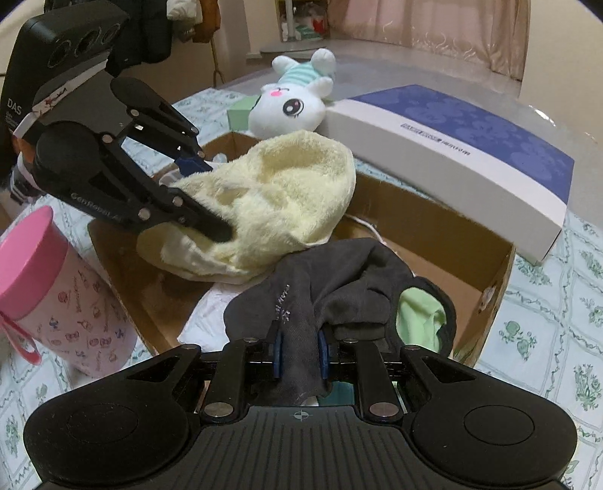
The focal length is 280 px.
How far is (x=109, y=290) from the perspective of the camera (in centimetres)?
20.6

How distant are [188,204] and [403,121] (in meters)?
0.30

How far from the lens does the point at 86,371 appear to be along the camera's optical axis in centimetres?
18.4

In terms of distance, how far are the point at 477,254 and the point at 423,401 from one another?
0.18 metres

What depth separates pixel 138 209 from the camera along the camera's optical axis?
0.459 feet

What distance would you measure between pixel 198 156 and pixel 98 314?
0.15 m

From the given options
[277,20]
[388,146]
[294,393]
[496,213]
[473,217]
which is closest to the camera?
[294,393]

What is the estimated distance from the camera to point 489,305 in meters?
0.16

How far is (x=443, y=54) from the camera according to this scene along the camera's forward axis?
121.2 centimetres

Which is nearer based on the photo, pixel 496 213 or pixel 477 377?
pixel 477 377

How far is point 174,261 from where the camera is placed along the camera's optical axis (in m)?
0.19

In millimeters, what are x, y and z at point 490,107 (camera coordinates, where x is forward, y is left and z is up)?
(520, -488, 393)

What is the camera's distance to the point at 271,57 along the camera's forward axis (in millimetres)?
1280

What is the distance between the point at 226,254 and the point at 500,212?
0.26 metres

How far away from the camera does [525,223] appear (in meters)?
0.21

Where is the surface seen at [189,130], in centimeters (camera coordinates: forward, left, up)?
(19.7, 8.9, 10.5)

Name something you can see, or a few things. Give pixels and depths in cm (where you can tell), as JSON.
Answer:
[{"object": "dark grey sock", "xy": [339, 279], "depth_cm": 15.1}, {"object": "flat blue-and-white carton", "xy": [470, 139], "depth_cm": 28.7}, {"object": "pink lidded canister", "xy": [56, 301]}, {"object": "white plush rabbit", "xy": [290, 105], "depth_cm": 33.7}, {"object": "yellow cloth", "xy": [286, 196], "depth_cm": 20.5}]

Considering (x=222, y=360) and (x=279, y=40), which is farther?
(x=279, y=40)
